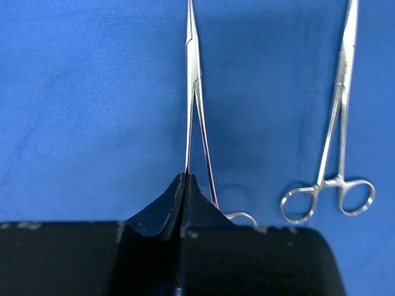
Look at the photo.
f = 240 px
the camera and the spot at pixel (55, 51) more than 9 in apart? no
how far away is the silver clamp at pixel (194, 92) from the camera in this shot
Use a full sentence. The estimated depth of the silver clamp at pixel (194, 92) from the camera is 15.0 cm.
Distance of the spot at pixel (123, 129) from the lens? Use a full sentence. The spot at pixel (123, 129) is at a depth of 16.0 cm.
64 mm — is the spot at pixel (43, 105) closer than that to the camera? no
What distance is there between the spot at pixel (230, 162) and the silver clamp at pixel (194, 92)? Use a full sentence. In the real scene, the spot at pixel (230, 162) and the silver clamp at pixel (194, 92) are separated by 5.4 cm, point to point.
